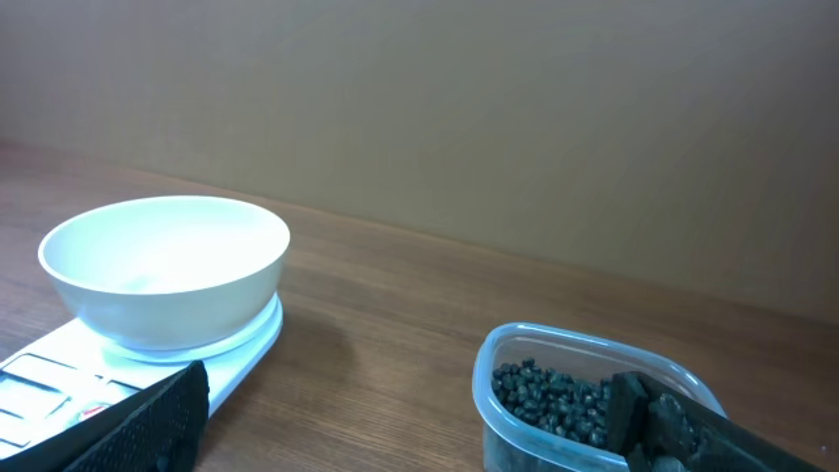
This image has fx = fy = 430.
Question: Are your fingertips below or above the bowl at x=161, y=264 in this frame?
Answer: below

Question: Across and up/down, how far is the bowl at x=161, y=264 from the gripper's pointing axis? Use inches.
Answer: left 9.2 in; down 4.4 in

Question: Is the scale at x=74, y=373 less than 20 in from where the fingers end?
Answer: yes

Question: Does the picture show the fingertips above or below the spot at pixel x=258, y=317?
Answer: below

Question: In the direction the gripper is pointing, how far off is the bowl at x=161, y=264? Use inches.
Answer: about 10.5 in

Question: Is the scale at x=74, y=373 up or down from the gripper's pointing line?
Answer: down

